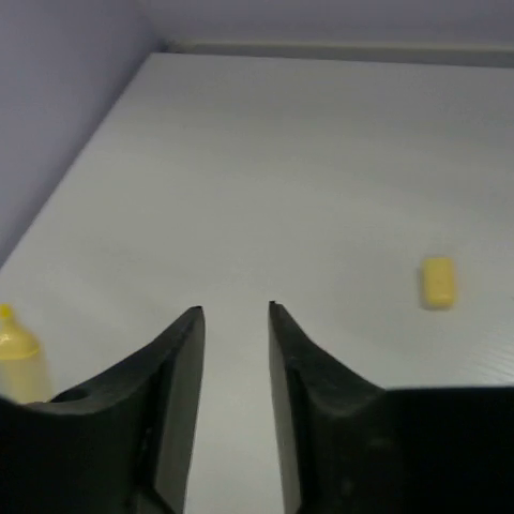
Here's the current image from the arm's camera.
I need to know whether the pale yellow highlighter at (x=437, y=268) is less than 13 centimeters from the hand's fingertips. No.
